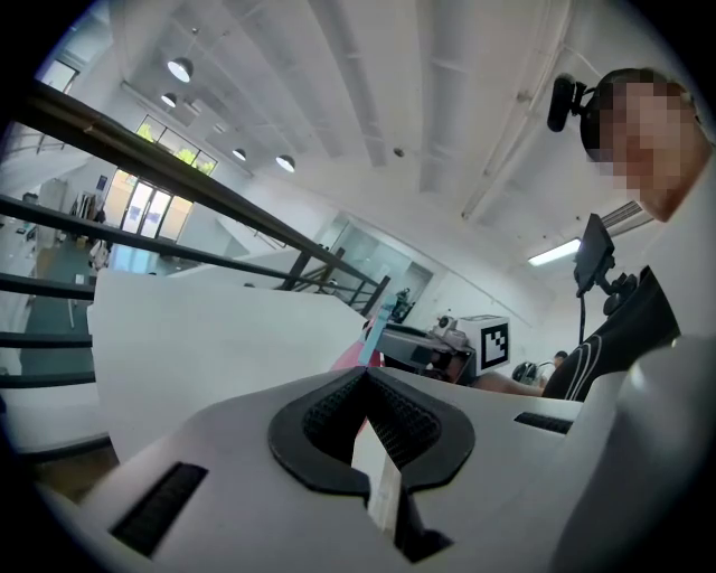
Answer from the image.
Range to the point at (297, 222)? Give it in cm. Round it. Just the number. 557
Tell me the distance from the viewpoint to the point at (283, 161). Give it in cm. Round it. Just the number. 387
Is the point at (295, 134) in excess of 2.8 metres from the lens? yes
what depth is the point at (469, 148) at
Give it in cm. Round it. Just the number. 237
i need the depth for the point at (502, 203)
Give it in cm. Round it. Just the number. 287
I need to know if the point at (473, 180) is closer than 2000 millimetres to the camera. no
